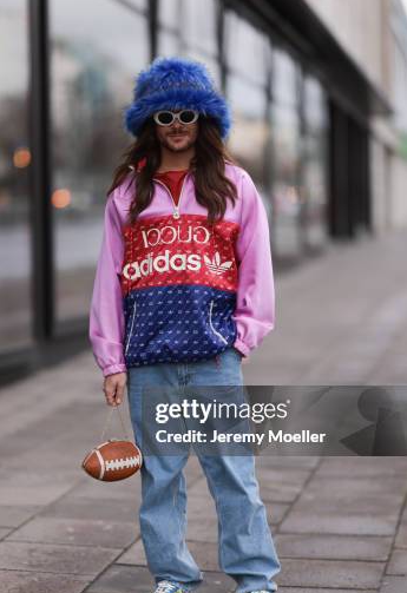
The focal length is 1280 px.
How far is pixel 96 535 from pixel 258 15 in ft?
49.9

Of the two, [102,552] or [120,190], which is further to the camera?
[102,552]

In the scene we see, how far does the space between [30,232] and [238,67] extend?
8.95 metres

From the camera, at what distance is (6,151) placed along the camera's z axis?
374 inches

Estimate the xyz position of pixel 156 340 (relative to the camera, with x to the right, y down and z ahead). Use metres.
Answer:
(-0.14, 0.13, 3.88)

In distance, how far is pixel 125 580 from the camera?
4.44 meters

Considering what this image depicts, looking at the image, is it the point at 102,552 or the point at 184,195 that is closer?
the point at 184,195

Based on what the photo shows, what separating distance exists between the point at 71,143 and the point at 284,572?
6.82 meters

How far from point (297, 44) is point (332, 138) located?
29.7 ft

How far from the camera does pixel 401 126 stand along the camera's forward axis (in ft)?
198

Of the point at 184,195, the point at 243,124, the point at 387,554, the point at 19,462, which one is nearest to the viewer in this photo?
the point at 184,195

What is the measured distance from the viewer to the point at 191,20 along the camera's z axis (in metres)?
15.0

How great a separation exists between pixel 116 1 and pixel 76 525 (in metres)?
7.54

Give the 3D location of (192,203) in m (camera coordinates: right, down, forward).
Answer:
(-0.03, -0.28, 3.91)

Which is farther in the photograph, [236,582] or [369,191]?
[369,191]

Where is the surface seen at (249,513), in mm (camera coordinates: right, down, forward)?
(142, 671, 3962)

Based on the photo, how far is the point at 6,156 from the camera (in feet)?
31.2

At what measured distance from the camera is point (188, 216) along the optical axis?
153 inches

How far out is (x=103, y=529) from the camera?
201 inches

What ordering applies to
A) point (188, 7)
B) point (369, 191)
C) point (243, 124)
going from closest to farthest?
point (188, 7) → point (243, 124) → point (369, 191)

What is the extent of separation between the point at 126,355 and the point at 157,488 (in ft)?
1.41

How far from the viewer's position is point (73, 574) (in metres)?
4.50

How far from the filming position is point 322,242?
88.8 ft
